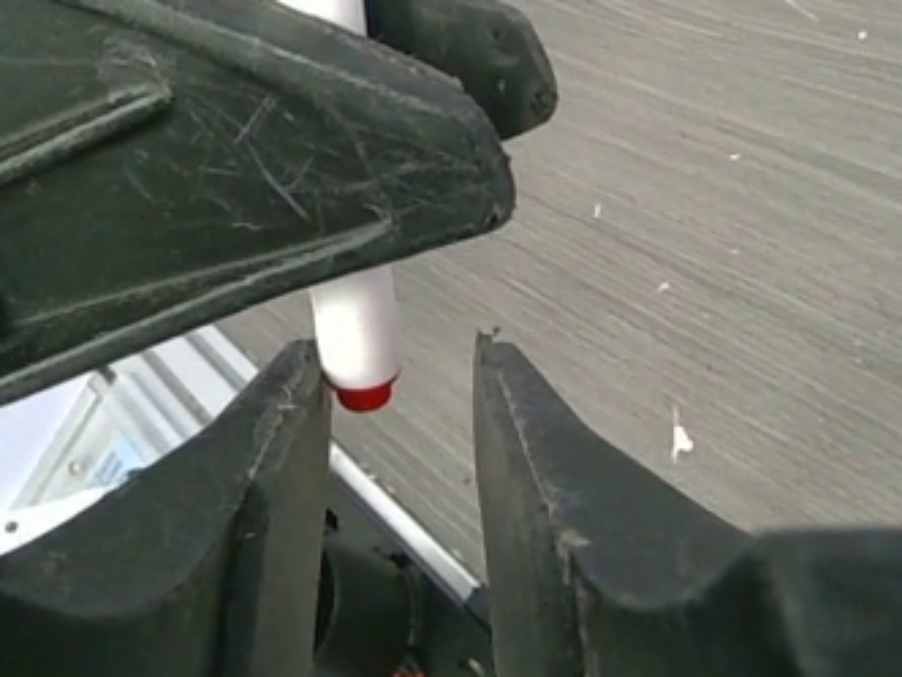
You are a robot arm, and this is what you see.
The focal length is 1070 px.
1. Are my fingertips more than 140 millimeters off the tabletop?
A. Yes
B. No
A.
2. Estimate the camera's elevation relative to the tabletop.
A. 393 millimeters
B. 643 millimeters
A.
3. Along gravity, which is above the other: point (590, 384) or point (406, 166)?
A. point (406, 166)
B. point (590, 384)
A.
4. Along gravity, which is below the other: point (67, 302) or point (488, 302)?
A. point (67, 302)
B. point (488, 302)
B.
